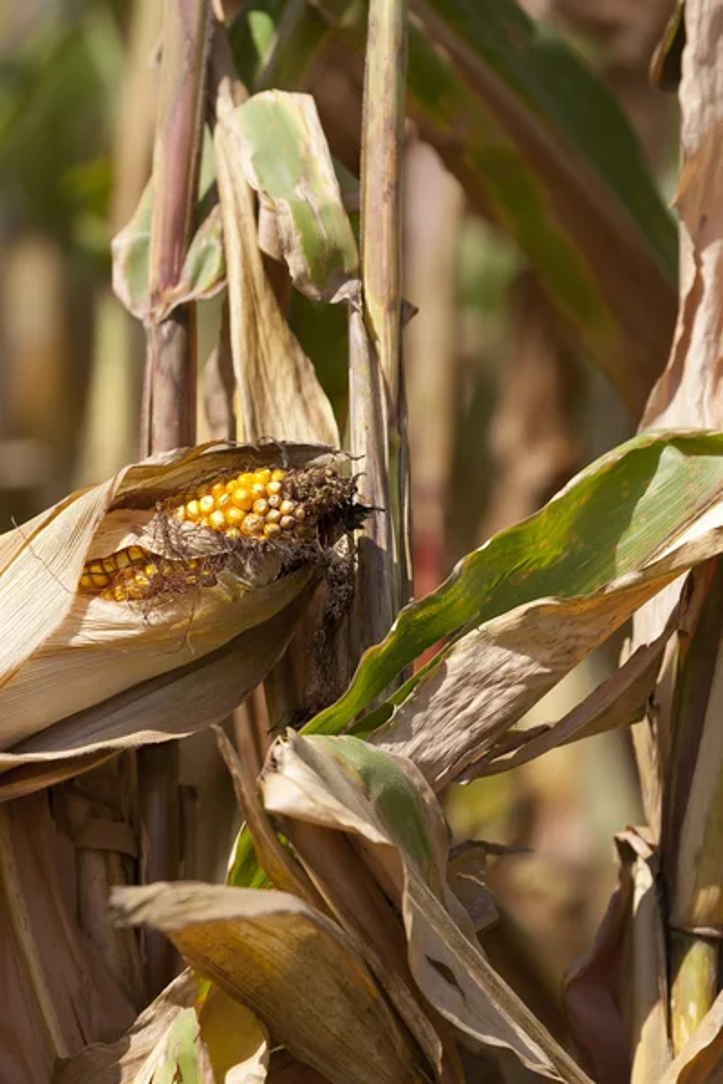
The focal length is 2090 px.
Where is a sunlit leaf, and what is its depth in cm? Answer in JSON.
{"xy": [300, 190], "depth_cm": 80.4}
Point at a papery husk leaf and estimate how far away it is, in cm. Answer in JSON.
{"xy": [259, 311], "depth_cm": 81.6}
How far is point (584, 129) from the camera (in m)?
1.003
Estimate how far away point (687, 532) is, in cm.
73.4
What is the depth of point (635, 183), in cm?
101.5
